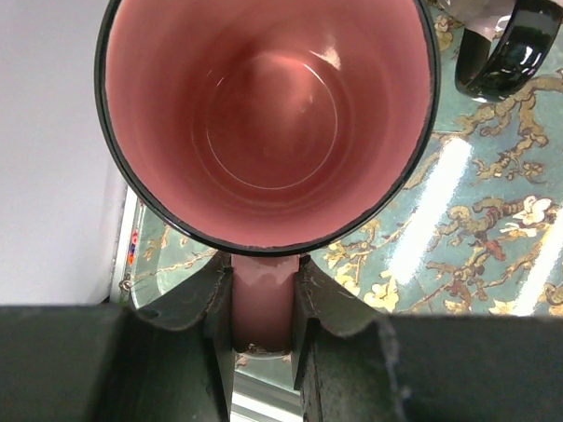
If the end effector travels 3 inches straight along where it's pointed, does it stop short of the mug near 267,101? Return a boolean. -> false
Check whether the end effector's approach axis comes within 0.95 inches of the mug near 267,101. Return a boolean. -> false
